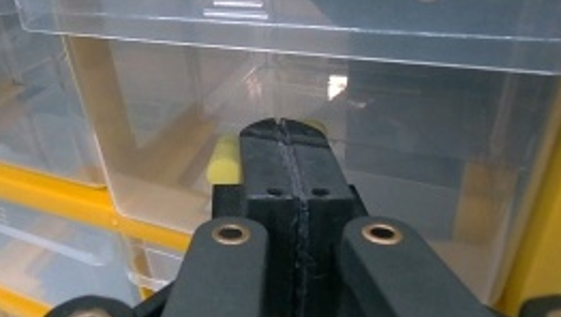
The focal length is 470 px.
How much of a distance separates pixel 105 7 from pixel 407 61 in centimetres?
7.0

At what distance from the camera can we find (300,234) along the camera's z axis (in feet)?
0.277

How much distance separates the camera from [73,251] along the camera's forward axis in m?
0.180

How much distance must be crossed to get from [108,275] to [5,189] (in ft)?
0.177

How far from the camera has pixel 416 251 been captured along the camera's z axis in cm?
7.2

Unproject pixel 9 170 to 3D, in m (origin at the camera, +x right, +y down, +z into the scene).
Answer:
(-0.109, 0.005, 0.178)

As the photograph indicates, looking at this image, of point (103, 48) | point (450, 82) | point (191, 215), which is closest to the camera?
point (450, 82)

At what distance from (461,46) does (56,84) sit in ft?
0.387

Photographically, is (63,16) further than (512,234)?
Yes

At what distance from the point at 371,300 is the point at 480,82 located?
0.038 m

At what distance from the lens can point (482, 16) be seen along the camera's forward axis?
0.079 m

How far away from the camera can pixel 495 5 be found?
78 millimetres

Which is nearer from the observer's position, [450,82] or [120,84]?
[450,82]

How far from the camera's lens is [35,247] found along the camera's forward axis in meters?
0.202

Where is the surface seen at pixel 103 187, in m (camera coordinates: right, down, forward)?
(-0.064, 0.010, 0.164)

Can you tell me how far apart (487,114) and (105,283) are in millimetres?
167

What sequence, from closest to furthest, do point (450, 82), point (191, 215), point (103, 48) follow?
point (450, 82)
point (103, 48)
point (191, 215)

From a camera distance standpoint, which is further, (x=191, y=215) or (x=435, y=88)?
(x=191, y=215)

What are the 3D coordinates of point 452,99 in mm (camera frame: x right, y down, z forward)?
(29, -10, 80)

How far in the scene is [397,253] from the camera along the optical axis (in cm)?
7.1

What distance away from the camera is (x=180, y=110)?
11.5 cm

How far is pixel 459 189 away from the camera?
8.9cm
